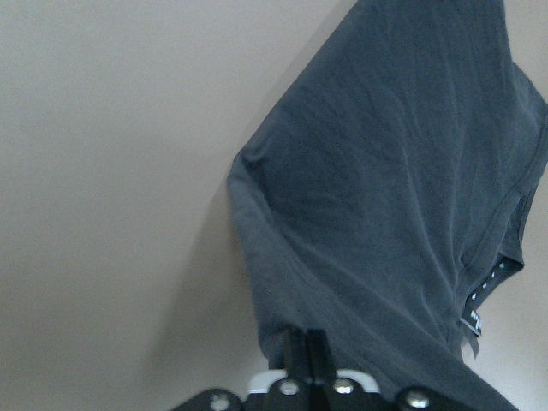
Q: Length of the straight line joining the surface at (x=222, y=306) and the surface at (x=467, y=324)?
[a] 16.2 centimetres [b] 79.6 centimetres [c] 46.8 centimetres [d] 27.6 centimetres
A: d
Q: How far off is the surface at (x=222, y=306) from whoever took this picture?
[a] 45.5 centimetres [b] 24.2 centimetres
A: b
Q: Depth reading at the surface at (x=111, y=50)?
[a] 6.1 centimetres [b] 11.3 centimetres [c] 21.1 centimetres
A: c
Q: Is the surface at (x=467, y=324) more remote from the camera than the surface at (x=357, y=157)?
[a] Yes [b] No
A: a
